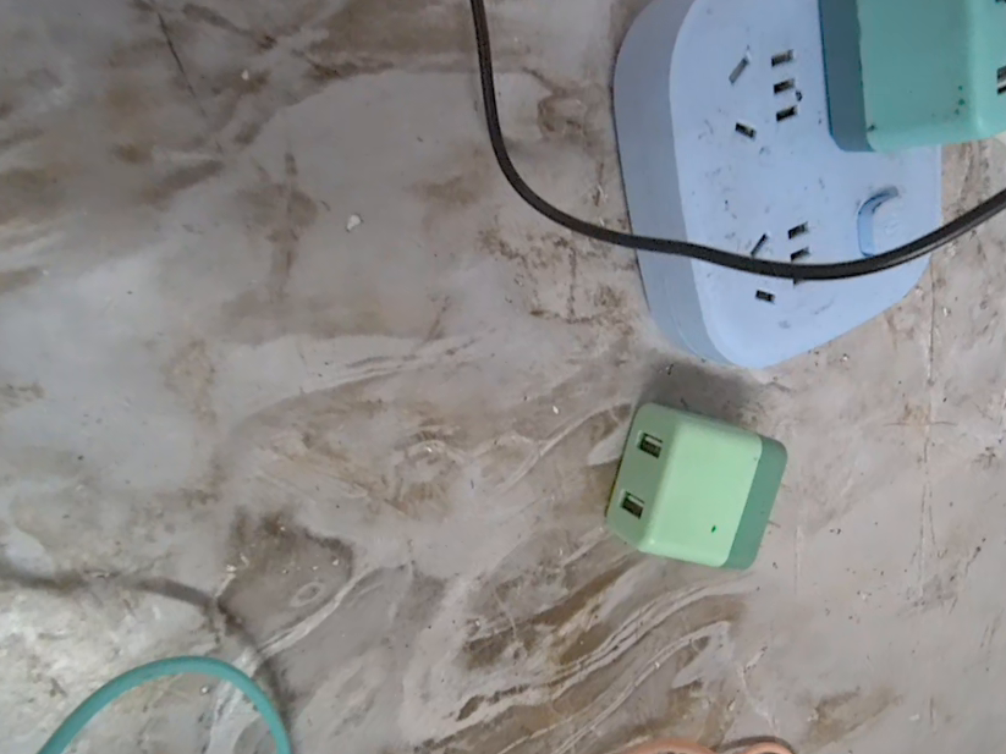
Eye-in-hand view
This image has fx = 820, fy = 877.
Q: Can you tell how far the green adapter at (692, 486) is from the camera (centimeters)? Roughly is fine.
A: roughly 24 cm
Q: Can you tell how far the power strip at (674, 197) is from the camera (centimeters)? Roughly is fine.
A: roughly 21 cm
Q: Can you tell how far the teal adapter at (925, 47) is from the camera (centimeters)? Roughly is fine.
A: roughly 19 cm
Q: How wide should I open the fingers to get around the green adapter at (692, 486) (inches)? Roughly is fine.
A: roughly 2 in
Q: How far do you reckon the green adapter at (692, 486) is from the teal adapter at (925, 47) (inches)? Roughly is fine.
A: roughly 5 in
